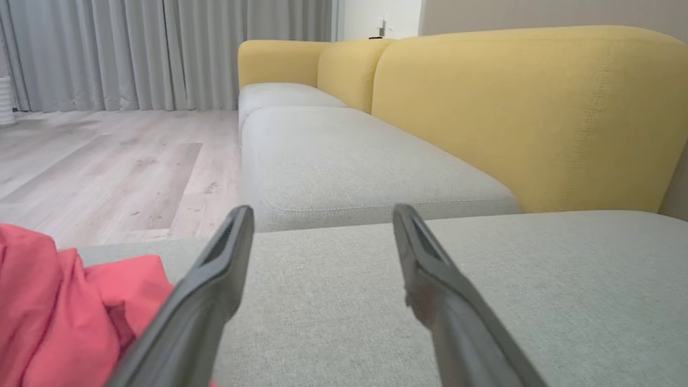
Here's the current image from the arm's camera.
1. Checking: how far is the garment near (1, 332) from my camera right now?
17.5 centimeters
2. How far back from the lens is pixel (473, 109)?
95.6 centimeters
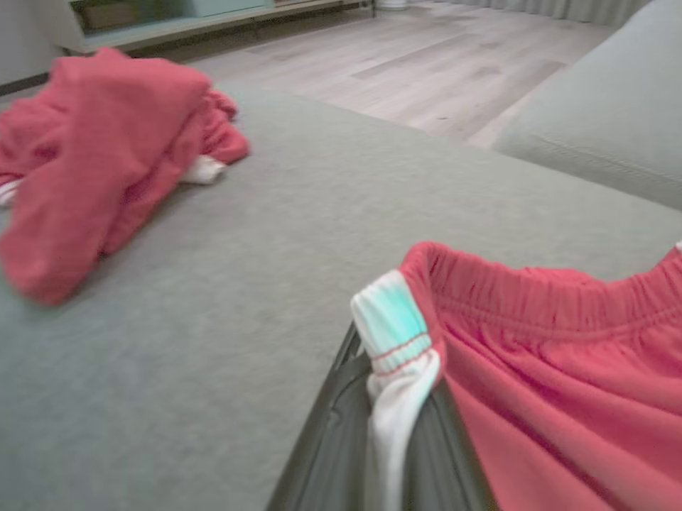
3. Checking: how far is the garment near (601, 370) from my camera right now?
11.7 centimeters
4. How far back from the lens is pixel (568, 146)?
36.9 centimeters
